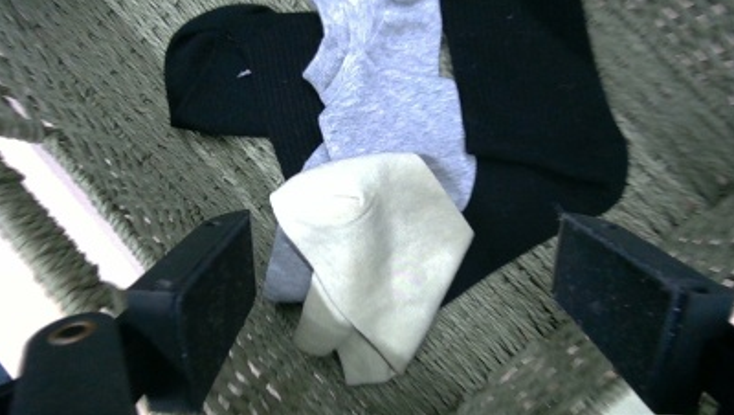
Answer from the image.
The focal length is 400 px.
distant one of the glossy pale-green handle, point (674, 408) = Glossy pale-green handle not found.
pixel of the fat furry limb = Not in the image.
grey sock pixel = (386, 90)
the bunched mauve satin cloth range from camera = Not in this picture.
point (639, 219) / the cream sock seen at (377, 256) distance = 0.14 metres.
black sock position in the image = (533, 107)
